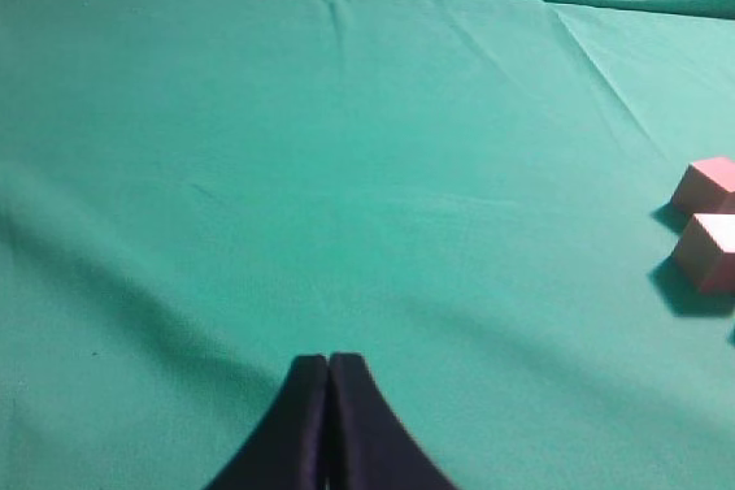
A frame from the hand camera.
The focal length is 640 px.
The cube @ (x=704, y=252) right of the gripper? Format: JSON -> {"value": true}
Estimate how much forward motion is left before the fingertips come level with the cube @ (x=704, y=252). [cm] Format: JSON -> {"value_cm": 17.7}
